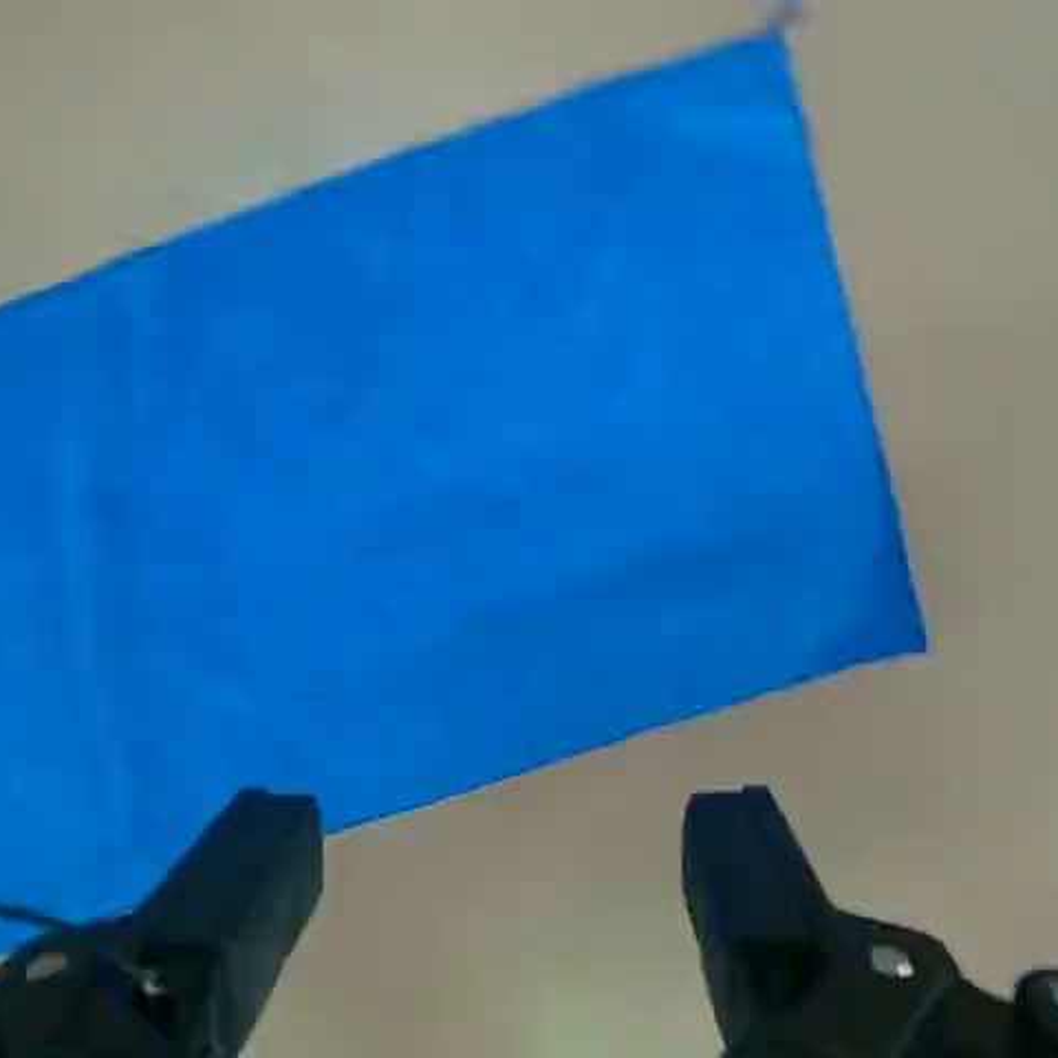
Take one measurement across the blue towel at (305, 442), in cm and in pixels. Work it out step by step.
True size ≈ 34.2 cm
Endpoints: (232, 219), (423, 803)
Size in pixels = √((423 - 232)² + (803 - 219)²) = 614 px
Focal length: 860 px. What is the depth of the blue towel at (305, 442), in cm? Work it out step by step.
Distance from the camera = focal length · true size / size in pixels = 860 · 34.2 / 614 = 47.9 cm
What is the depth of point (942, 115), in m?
0.435
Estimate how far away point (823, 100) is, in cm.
43.1
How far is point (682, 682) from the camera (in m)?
0.499
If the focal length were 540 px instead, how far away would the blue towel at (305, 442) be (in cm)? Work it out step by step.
Distance from the camera = focal length · true size / size in pixels = 540 · 34.2 / 614 = 30.1 cm
